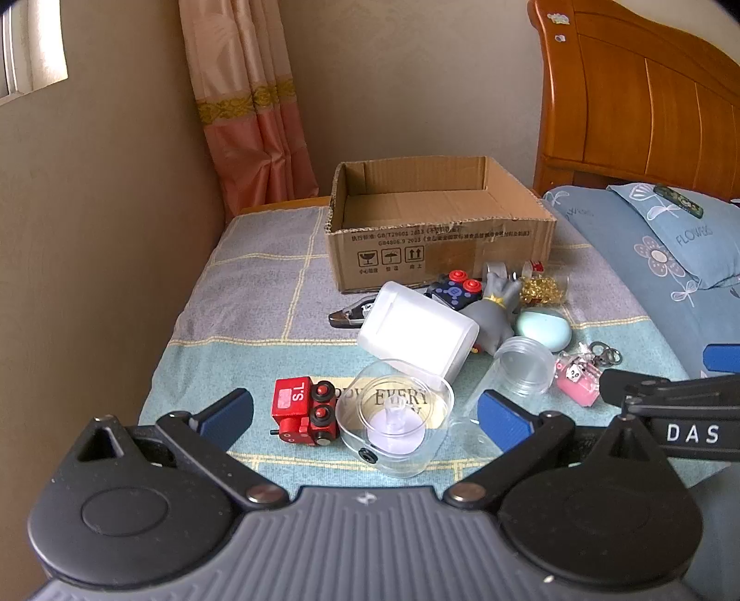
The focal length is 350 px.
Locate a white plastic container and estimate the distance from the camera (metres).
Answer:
[416, 331], 0.266 metres

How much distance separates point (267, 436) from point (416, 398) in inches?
4.94

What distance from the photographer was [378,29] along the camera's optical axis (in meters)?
0.745

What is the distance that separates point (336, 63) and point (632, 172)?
37.14 inches

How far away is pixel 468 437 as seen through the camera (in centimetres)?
24.3

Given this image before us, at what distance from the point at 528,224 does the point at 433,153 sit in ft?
2.579

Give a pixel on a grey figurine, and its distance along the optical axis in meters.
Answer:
(493, 310), 0.285 meters

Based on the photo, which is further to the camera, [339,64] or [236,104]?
[339,64]

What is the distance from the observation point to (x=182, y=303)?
69.6 centimetres

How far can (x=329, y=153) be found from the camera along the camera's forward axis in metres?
1.025

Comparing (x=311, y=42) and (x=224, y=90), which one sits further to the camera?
(x=311, y=42)

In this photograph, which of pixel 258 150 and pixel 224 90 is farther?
pixel 258 150

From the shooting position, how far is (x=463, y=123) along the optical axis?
921 mm

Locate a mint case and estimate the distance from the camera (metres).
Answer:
(544, 326), 0.291 metres

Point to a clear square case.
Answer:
[398,416]

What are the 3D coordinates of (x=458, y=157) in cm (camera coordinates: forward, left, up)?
(51.3, -15.1, 25.0)

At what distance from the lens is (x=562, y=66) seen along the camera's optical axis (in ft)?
2.063

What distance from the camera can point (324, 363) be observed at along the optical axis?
312mm

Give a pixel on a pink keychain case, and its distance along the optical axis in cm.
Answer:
(578, 382), 24.3 cm

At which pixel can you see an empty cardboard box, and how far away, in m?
[440,227], 0.331 m

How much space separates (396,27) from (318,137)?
1.417 feet

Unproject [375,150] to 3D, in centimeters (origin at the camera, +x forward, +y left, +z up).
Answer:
(101.1, -3.0, 50.5)

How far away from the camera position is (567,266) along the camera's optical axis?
392mm
